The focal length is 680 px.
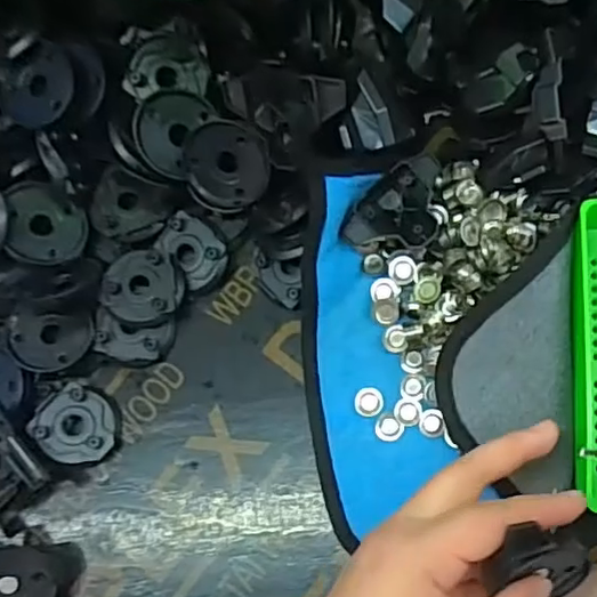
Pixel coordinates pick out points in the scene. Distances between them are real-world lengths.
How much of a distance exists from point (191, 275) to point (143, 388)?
6.6cm

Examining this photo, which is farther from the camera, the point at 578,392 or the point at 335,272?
the point at 335,272

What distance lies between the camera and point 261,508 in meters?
0.351

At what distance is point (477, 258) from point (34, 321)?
0.232 meters

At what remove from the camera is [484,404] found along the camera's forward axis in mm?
325

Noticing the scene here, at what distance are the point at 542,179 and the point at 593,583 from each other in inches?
7.93

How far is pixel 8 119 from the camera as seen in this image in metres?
0.404

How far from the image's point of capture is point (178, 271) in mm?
390

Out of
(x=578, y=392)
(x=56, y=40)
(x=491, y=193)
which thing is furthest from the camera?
(x=56, y=40)

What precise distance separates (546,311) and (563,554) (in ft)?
0.379

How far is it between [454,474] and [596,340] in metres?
0.118

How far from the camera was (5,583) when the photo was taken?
34.7 cm

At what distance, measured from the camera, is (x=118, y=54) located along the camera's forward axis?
0.396 meters

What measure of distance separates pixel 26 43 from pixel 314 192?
16.4 cm

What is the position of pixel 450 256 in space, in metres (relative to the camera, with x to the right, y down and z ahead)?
(0.079, -0.020, 0.348)

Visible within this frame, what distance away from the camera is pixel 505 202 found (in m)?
0.349

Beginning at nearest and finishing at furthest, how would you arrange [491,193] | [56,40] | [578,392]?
[578,392] < [491,193] < [56,40]

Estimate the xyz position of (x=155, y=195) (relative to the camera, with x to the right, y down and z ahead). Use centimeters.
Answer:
(-6.9, -5.0, 39.2)

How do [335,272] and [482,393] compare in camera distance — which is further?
[335,272]

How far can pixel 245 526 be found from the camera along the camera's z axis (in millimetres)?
350

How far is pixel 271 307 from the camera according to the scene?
38.4 cm

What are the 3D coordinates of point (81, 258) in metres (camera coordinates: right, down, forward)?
(-0.108, -0.017, 0.396)

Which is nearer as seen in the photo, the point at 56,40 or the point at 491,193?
the point at 491,193
